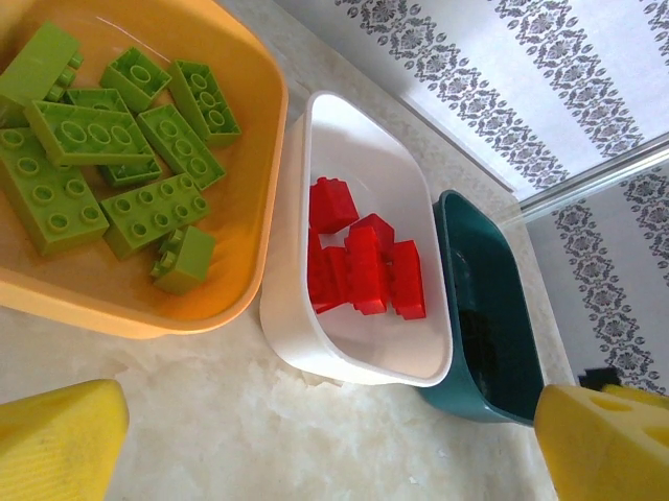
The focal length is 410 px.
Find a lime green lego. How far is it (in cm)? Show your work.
Position in the image: (93, 158)
Edges: (36, 133), (142, 133)
Apparent size = 142 − 36 = 106 px
Actual size ≈ 6.1 cm
Depth = focal length × actual size / apparent size = 410 × 6.1 / 106 = 23.6 cm
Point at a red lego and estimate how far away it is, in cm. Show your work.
Position in the image: (366, 270)
Edges: (364, 227), (371, 314)
Apparent size = √((371 − 364)² + (314 − 227)²) = 87 px
Actual size ≈ 7.0 cm
Depth = focal length × actual size / apparent size = 410 × 7.0 / 87 = 33.0 cm
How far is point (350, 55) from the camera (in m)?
0.581
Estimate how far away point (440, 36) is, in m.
0.564
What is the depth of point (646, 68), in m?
0.621
